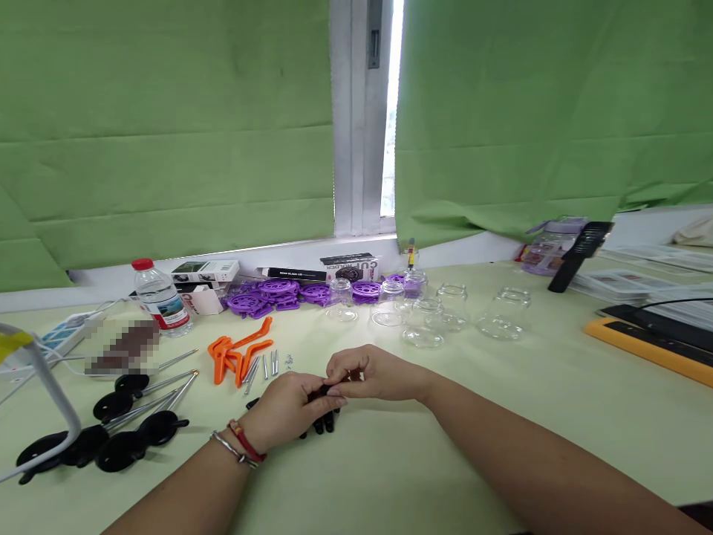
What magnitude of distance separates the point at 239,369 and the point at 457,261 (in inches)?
29.51

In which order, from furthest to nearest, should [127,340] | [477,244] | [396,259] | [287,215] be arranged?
[477,244] > [396,259] > [287,215] > [127,340]

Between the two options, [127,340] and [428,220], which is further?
[428,220]

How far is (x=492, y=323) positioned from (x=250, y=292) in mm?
535

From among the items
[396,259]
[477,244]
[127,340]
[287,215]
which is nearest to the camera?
[127,340]

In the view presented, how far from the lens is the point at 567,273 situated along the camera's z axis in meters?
0.654

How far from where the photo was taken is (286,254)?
0.637m

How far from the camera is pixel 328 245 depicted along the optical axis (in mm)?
669

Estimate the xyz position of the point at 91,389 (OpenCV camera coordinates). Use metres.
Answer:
(-0.417, 0.260, 0.295)

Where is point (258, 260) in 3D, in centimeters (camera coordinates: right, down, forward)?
(-27.0, -2.7, 61.2)

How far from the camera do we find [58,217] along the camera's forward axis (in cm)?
39.3

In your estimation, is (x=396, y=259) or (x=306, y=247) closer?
(x=306, y=247)

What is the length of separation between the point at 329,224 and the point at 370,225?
0.148 meters

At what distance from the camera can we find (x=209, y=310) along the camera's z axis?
0.509m

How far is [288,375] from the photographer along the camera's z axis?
27.6 cm

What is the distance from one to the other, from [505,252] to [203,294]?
914 millimetres

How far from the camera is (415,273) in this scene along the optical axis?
0.724 m

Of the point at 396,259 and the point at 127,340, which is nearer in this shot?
the point at 127,340

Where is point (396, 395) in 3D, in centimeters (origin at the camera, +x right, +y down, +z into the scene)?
(4.2, 18.7, 27.9)

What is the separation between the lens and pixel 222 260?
57.0 cm

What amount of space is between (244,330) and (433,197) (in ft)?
2.206

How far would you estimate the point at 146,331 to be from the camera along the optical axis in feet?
1.339

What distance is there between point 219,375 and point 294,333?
165mm
